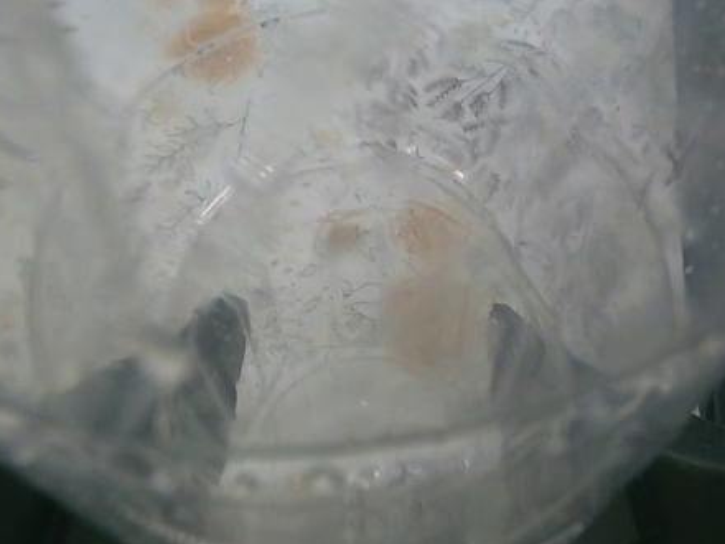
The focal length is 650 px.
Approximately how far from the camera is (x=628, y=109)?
31.3 cm

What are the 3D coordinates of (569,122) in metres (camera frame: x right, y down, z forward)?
(0.099, -0.071, 0.305)

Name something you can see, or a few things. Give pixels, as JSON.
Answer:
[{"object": "clear bottle", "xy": [383, 88]}]

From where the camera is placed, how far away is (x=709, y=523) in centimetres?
5.1

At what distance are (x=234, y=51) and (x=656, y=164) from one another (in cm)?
20.7

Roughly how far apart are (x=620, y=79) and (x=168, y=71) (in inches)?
8.74

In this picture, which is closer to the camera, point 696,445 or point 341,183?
point 696,445

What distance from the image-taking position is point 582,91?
0.314 metres

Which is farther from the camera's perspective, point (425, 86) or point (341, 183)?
point (425, 86)

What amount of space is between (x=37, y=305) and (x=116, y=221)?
4.3 cm

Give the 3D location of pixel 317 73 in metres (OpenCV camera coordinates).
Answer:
(-0.021, -0.094, 0.303)

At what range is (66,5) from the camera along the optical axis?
30.5 centimetres

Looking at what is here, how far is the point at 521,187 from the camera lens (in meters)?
0.287

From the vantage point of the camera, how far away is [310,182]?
27.7 cm

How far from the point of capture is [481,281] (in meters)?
0.266

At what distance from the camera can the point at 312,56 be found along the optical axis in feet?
1.005

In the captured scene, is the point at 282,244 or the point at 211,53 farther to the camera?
the point at 211,53

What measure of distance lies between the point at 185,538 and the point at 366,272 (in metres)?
0.162
